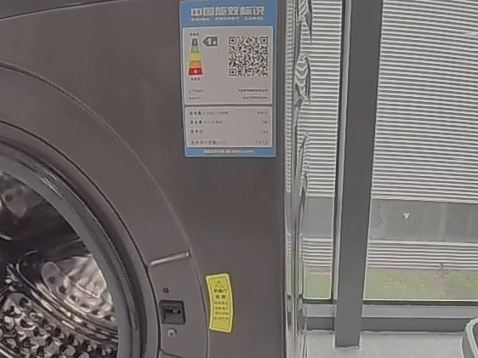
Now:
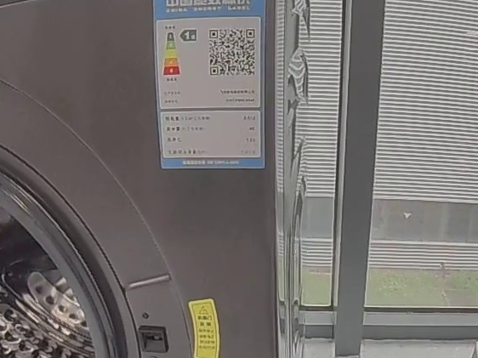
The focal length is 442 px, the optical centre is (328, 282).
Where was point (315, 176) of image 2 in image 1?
[316, 176]
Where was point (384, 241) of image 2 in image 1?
[382, 241]
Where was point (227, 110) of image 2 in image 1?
[244, 106]
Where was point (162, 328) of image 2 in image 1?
[180, 302]
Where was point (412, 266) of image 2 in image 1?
[412, 266]
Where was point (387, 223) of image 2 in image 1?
[386, 223]
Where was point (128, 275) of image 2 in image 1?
[150, 253]
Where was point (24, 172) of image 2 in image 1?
[57, 160]
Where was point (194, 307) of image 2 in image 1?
[211, 281]
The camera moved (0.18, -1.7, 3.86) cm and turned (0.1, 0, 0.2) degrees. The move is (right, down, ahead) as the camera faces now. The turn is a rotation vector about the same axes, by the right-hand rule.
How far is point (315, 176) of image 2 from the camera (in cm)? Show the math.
In image 1: (316, 176)
Lens distortion: small
With the camera's turn undone = (316, 176) rotated by (-0.1, 0, -0.2) degrees = (316, 177)
Disparity in x = 316 - 315 = 1 px, too small to triangulate
Estimated depth ≈ 99.0 cm
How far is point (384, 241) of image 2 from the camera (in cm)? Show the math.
In image 1: (382, 241)
Lens distortion: small
With the camera's turn undone = (382, 241) rotated by (-0.1, 0, -0.2) degrees = (382, 242)
Disparity in x = 382 - 384 = -2 px, too small to triangulate
Estimated depth ≈ 115.0 cm
